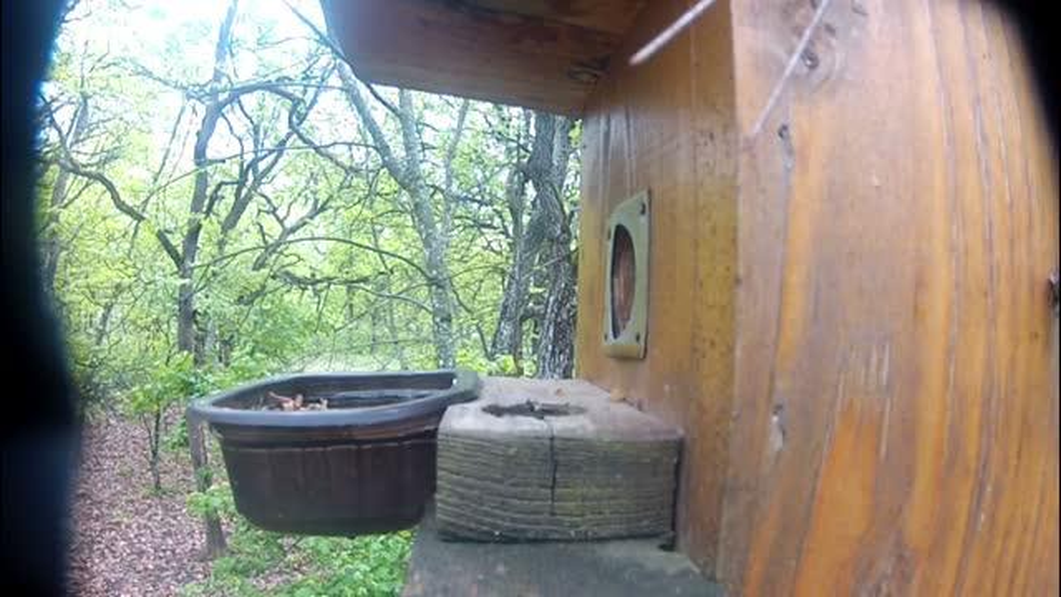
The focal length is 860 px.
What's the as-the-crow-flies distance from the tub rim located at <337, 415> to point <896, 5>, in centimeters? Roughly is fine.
About 36cm.

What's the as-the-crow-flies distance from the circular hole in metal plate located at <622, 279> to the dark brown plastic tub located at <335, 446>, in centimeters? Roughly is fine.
About 22cm.

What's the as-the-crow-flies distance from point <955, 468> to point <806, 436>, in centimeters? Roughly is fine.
About 7cm.

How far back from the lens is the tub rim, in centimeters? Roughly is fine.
About 50cm.

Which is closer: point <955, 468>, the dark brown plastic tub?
Point <955, 468>.

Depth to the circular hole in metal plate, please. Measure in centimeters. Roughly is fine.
About 59cm.

